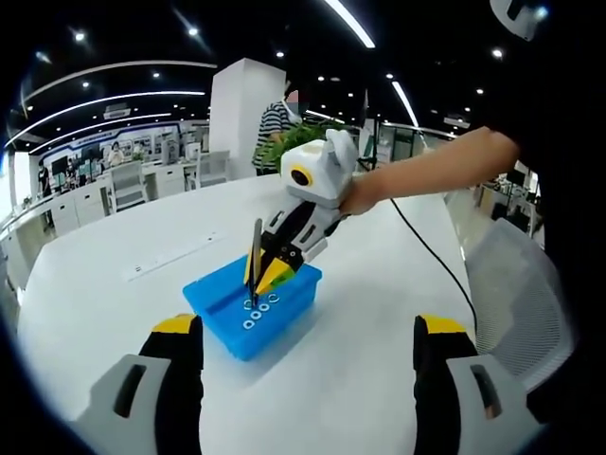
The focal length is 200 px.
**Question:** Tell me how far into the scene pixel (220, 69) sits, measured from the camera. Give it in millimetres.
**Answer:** Pixel (220, 69) sits about 2739 mm away.

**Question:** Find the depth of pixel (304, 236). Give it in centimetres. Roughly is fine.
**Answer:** Around 23 cm.

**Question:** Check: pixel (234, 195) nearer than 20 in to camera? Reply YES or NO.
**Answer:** NO

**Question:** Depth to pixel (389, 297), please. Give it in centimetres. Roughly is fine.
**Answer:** 31 cm or so.

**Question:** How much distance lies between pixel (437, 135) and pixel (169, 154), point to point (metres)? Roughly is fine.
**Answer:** 6.51 m or so.

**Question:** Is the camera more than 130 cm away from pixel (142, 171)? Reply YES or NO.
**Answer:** YES

